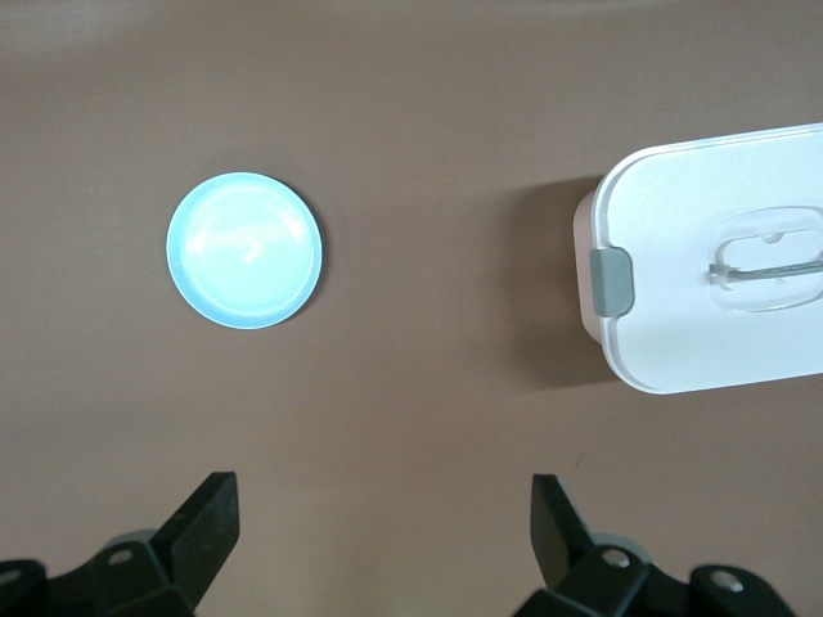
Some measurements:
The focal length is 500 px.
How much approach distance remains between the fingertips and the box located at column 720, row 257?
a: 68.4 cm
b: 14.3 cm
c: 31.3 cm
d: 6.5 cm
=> c
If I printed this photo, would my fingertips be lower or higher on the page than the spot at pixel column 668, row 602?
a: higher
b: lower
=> a
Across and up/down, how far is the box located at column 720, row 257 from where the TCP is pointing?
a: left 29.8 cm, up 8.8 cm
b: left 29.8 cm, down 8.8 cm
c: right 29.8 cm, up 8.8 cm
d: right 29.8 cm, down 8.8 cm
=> c
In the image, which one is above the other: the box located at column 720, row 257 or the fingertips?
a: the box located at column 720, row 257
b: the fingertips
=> a
